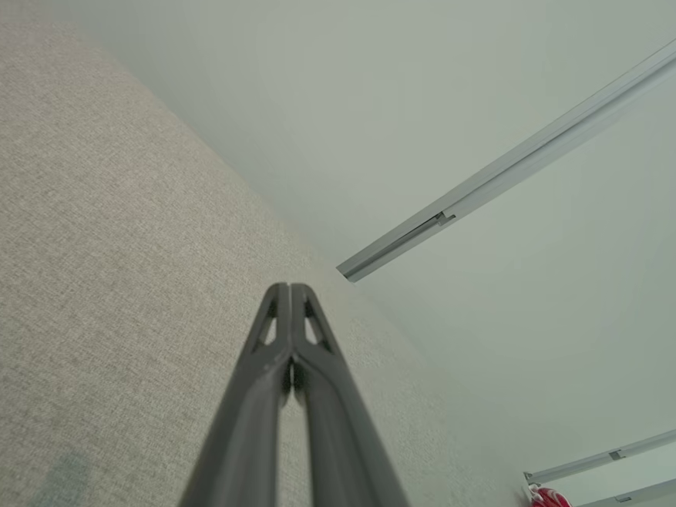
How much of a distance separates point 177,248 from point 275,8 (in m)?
0.50

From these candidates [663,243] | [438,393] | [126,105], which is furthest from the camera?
[663,243]

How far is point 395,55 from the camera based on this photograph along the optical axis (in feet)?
2.06

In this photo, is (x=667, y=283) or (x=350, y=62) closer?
(x=350, y=62)

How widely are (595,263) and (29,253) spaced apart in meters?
0.97

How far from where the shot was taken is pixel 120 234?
0.745 feet

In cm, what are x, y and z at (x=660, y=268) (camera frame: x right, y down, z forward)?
(68.6, 3.2, 85.0)

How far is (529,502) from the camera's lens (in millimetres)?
588

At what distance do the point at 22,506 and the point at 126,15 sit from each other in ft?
2.29

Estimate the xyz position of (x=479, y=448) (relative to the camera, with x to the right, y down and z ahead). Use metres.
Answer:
(0.195, 0.269, 0.527)

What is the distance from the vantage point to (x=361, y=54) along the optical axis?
0.62 m

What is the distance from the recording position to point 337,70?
63.6 centimetres

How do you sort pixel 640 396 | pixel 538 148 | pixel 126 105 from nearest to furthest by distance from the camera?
pixel 126 105
pixel 538 148
pixel 640 396

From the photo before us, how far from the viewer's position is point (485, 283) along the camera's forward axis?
87.4cm

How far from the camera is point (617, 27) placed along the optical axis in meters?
0.61

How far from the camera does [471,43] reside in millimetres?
621

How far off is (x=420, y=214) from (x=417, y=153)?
0.13 meters

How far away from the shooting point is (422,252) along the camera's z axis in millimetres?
836

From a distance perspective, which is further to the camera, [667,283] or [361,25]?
[667,283]

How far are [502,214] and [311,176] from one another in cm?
39.1

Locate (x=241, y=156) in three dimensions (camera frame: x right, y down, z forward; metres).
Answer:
(-0.182, -0.184, 0.706)

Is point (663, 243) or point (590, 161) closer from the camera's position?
point (590, 161)

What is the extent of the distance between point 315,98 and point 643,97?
1.786 ft
